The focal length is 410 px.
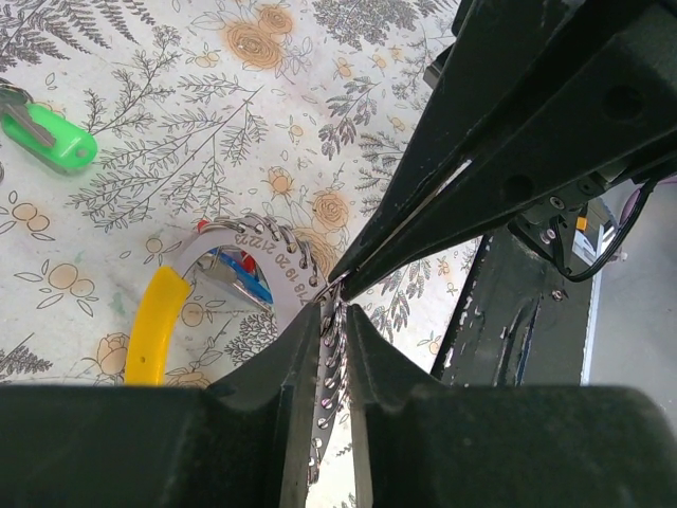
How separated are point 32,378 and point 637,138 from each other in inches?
8.76

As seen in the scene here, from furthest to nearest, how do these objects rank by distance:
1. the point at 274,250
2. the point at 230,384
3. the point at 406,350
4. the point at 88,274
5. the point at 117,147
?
1. the point at 406,350
2. the point at 117,147
3. the point at 88,274
4. the point at 274,250
5. the point at 230,384

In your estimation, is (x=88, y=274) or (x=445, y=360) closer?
(x=88, y=274)

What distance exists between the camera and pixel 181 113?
0.253 m

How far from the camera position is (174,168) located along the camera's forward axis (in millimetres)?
236

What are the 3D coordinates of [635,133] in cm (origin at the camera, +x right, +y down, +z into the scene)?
(6.1, -2.6, 8.4)

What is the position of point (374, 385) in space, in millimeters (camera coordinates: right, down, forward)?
(6, 24, 77)

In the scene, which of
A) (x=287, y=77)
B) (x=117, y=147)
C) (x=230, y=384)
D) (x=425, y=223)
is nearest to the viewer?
(x=230, y=384)

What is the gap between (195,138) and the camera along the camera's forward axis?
251 millimetres

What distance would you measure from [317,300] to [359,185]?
0.517 ft

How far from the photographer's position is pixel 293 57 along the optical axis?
0.318 m

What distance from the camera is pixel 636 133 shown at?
0.084 m

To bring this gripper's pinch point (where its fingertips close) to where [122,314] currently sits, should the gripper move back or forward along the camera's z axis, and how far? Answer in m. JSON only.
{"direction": "forward", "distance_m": 0.046}

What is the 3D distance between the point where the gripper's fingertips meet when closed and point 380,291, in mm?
125

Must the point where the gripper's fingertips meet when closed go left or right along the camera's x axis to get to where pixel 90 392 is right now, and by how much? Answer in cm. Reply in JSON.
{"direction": "left", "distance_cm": 1.7}

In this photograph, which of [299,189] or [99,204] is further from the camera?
[299,189]

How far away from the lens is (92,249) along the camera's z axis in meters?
0.200

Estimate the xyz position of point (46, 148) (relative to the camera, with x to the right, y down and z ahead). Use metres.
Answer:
(-0.145, -0.054, 0.200)

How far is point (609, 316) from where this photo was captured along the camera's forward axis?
14.83 inches

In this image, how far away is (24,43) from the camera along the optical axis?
0.734ft

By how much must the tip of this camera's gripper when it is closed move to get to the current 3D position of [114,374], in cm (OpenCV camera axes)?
(-9.9, 3.3, 3.6)

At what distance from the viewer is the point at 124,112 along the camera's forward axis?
9.27 inches

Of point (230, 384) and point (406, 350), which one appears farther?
point (406, 350)

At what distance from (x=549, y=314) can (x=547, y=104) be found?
11.22 inches

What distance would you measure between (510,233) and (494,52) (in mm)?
287

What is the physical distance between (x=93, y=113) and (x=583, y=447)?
0.268 metres
